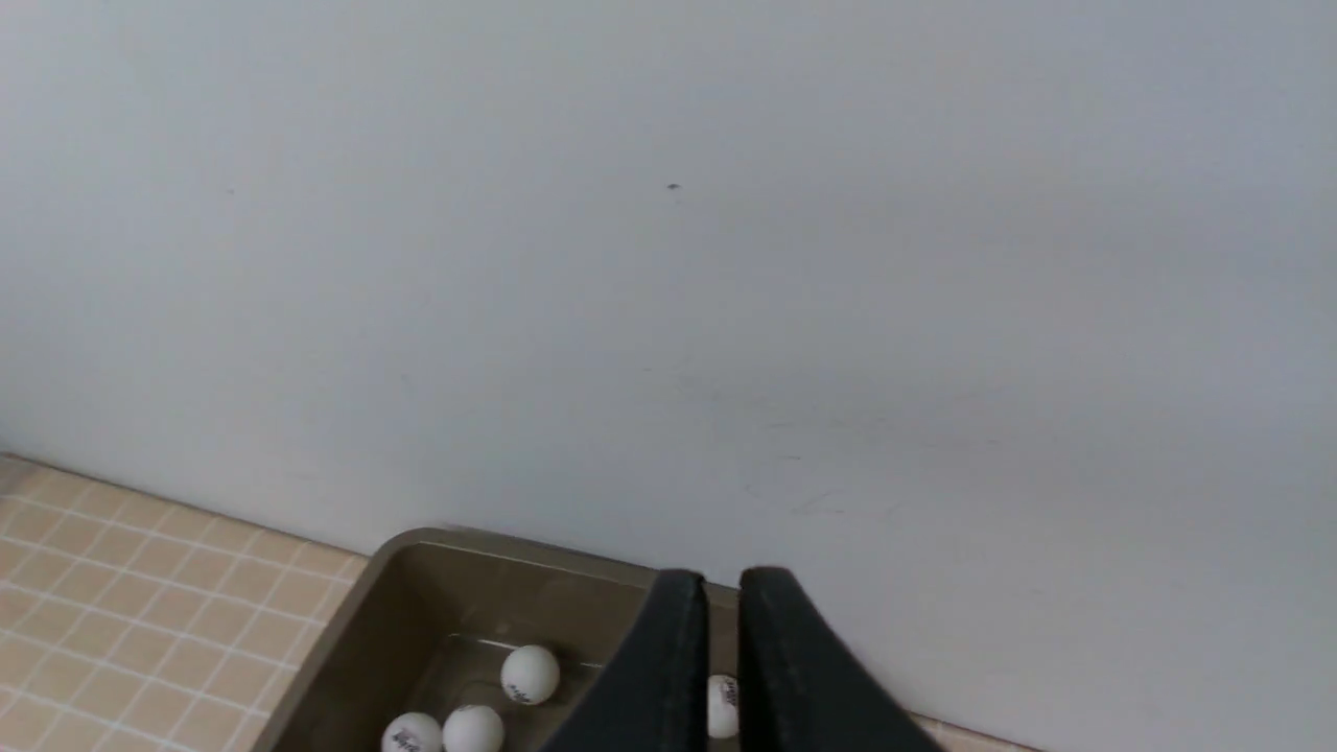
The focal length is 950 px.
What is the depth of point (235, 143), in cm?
47.2
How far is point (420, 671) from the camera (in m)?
0.696
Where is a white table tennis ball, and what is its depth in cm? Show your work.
Location: (531, 672)
Opposite edges: (530, 644), (530, 704)
Apparent span = 704 - 644 = 60 px
Real span ~ 4.0 cm
Depth = focal length * real span / apparent span = 950 * 4.0 / 60 = 63.3 cm
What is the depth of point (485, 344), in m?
0.518
